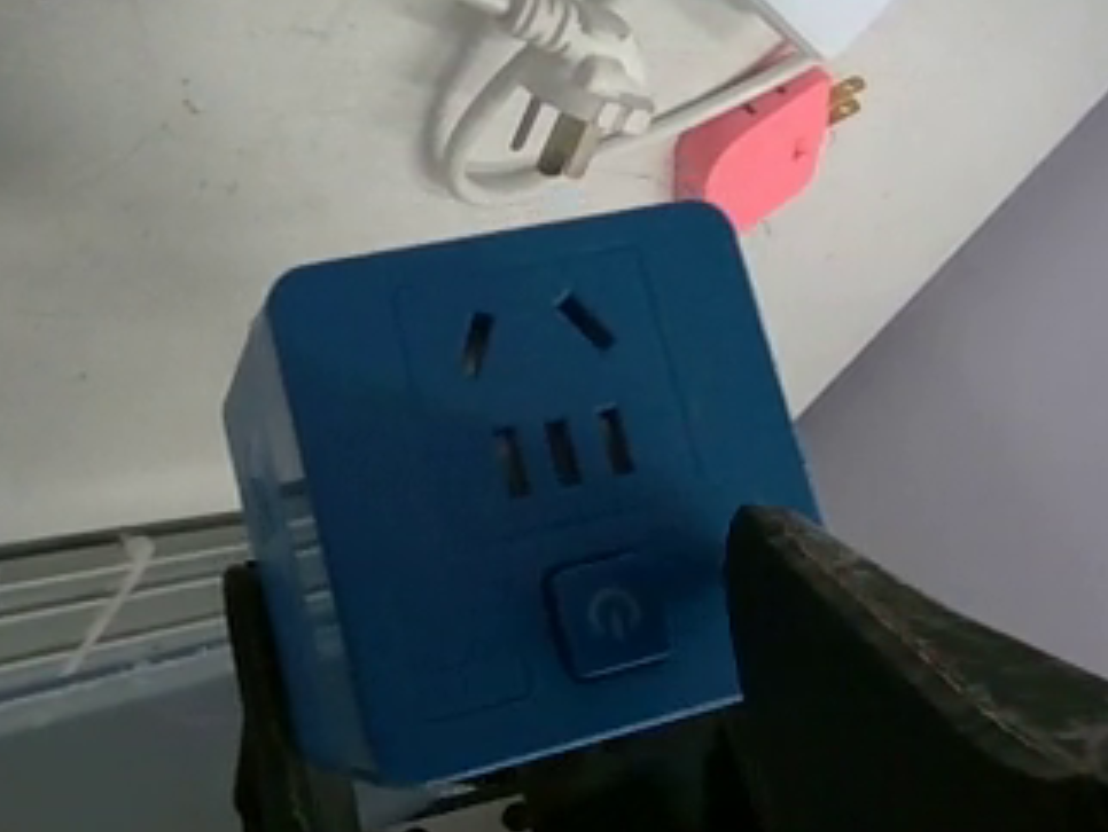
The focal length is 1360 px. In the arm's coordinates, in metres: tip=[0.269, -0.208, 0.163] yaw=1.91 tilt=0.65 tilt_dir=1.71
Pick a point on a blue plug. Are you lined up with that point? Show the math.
Blue plug: at (500, 438)
Spot straight below the gripper: (352, 532)
Gap right in the image: about 0.020 m
Gap up in the image: about 0.002 m
Image right, in the arm's axes = (cos(yaw), sin(yaw)) = (cos(1.91), sin(1.91)) = (-0.333, 0.943)
Image up, in the arm's axes = (-sin(yaw), cos(yaw)) = (-0.943, -0.333)
Move = gap right * image right + gap up * image up = 0.020 * (-0.333, 0.943) + 0.002 * (-0.943, -0.333) = (-0.009, 0.018) m
Goal = tip + move = (0.269, -0.208) + (-0.009, 0.018) = (0.260, -0.190) m
Length of the move = sqrt((-0.009)^2 + 0.018^2) = 0.02012 m
Lined up (within 0.02 m)? 0.02012 >= 0.02, so no
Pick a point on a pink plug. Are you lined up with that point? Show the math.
Pink plug: at (751, 159)
Spot straight below the gripper: (352, 532)
Gap right in the image: about 0.240 m
Gap up in the image: about -0.211 m (as if seen from straight overhead; perspective puts the point's pixel above the landing spot)
Image right, in the arm's axes = (cos(yaw), sin(yaw)) = (cos(1.91), sin(1.91)) = (-0.333, 0.943)
Image up, in the arm's axes = (-sin(yaw), cos(yaw)) = (-0.943, -0.333)
Move = gap right * image right + gap up * image up = 0.240 * (-0.333, 0.943) + (-0.211) * (-0.943, -0.333) = (0.119, 0.297) m
Goal = tip + move = (0.269, -0.208) + (0.119, 0.297) = (0.388, 0.089) m
Length of the move = sqrt(0.119^2 + 0.297^2) = 0.320 m
Lined up (within 0.02 m)? 0.320 >= 0.02, so no
